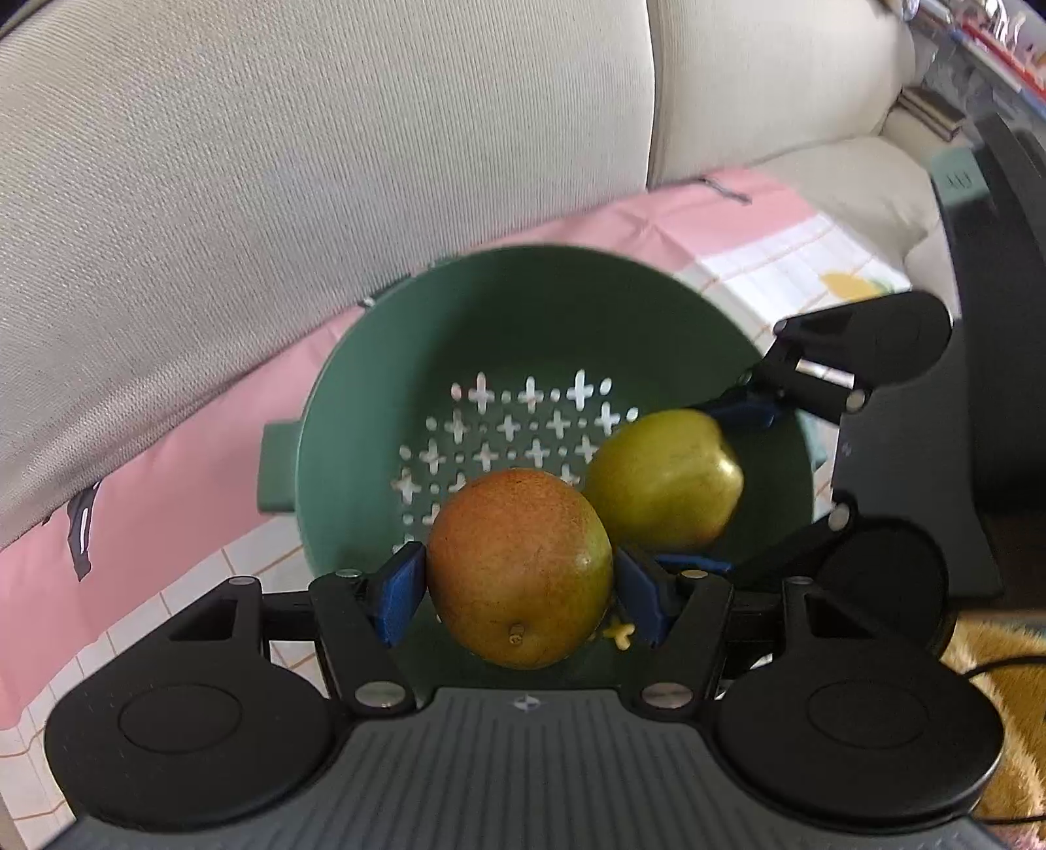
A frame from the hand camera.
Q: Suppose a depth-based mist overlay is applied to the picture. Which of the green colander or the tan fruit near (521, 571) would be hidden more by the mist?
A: The green colander
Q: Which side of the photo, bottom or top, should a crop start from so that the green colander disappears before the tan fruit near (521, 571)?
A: Top
